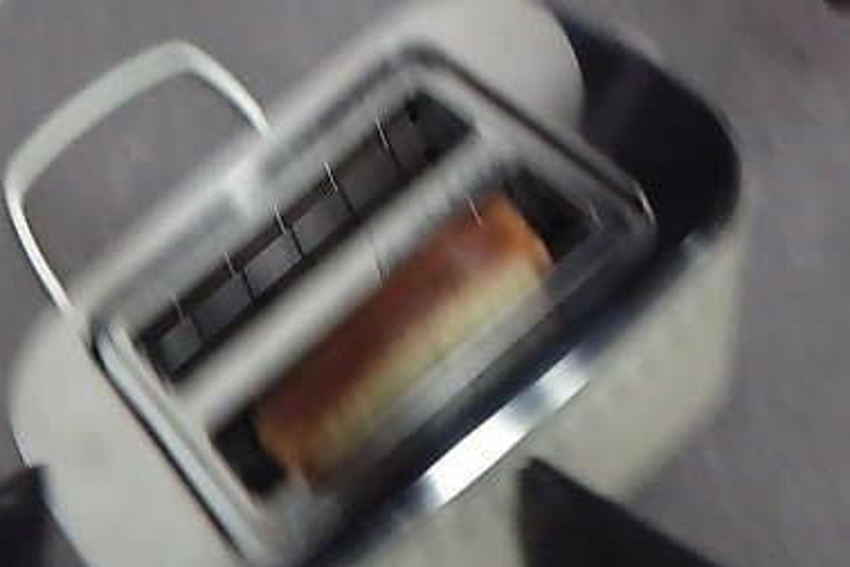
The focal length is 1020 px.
**Question:** Quick check: is the toaster left or right of the hand in the frame?
**Answer:** right

**Question:** quick one: in the image, would the toaster go down or up to get to the bread?
**Answer:** down

**Question:** which direction does the bread need to go to line up with the gripper, right or left as seen in the picture?
**Answer:** left

